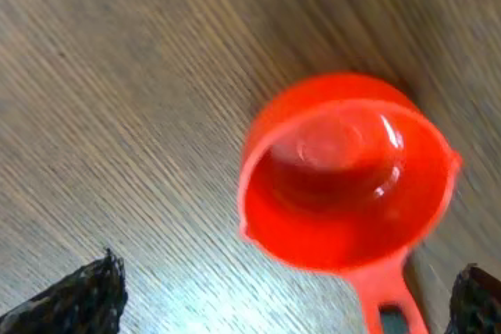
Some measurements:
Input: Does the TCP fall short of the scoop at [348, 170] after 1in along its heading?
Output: yes
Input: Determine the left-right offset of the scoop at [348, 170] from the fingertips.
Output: 0.7in right
